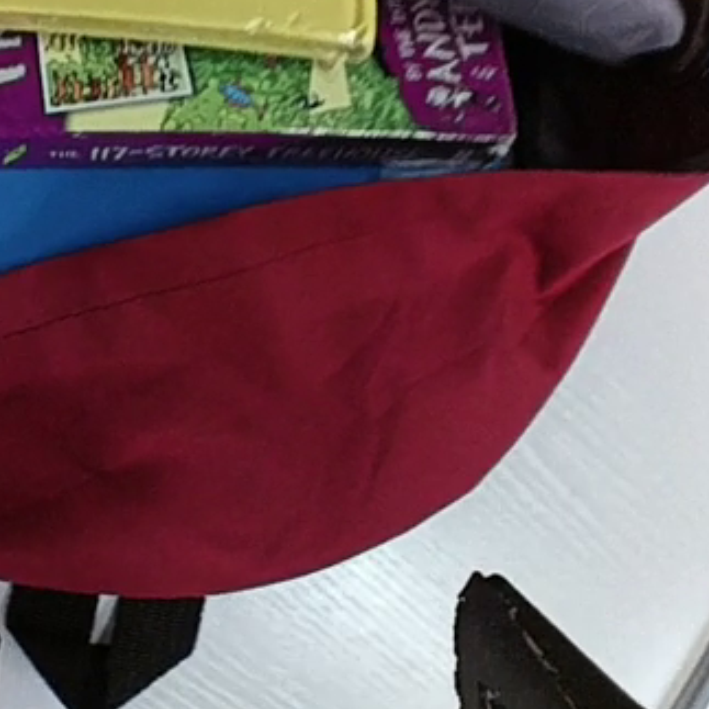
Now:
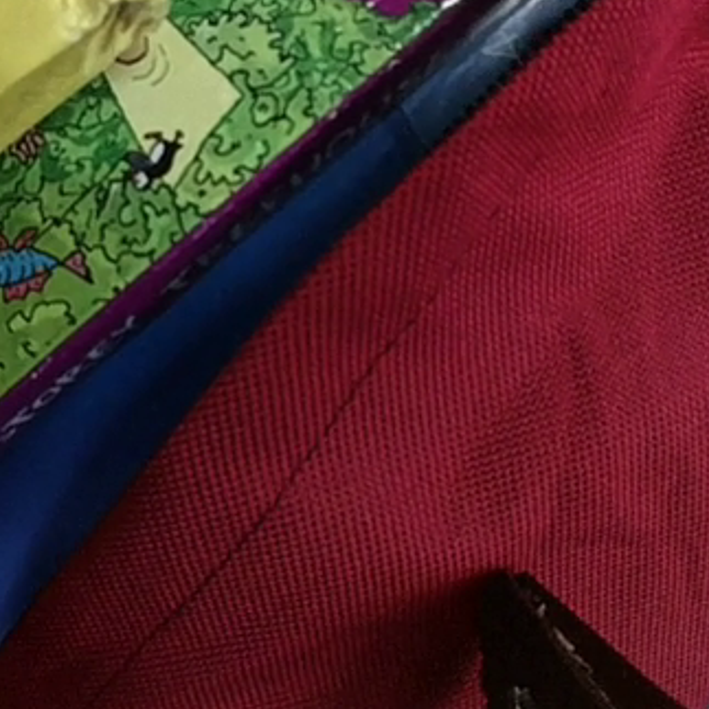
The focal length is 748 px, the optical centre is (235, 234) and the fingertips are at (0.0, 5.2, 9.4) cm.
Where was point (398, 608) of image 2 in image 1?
[257, 355]
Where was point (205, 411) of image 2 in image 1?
[256, 211]
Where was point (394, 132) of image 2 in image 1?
[378, 175]
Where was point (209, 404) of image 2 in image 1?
[260, 210]
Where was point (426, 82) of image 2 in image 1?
[404, 161]
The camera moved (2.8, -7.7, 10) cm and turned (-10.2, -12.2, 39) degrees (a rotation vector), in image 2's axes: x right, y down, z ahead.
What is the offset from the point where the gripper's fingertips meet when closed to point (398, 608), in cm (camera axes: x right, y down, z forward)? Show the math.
Match in image 1: (257, 355)
Lens distortion: too large to triangulate
Depth by eye ~ 9.1 cm
Right of the camera ~ 2.2 cm
Down from the camera ~ 5.0 cm
From the fingertips = (right, down, depth) - fingertips = (2.2, 5.0, 9.1) - (0.0, 5.2, 9.4) = (2.2, -0.2, -0.3) cm
Would closing now pinch that exact spot? maybe
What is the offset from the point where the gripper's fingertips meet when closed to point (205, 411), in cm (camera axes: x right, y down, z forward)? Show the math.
Match in image 1: (256, 211)
Lens distortion: small
With the camera's turn undone = (256, 211) rotated by (10.2, 12.2, -39) degrees = (343, 20)
Parallax in y = 20 - 411 = -391 px
Pixels from centre = 20 - 234 = -214 px
Depth = (focal length * move down - pixels from centre * move ahead) / parallax = (748 * (-7.7) - (-214) * 10) / (-391) = (-5759.6 - (-2140)) / (-391) = -3619.6 / (-391) = 9.3 cm
Right of the camera = (x - centre x) * depth / focal length = (205 - 235) * 9.3 / 748 = -0.4 cm
Down from the camera = (y - centre y) * depth / focal length = (411 - 234) * 9.3 / 748 = 2.2 cm
From the fingertips = (right, down, depth) - fingertips = (-0.4, 2.2, 9.3) - (0.0, 5.2, 9.4) = (-0.4, -3.0, -0.1) cm
Would closing now pinch that exact spot? no
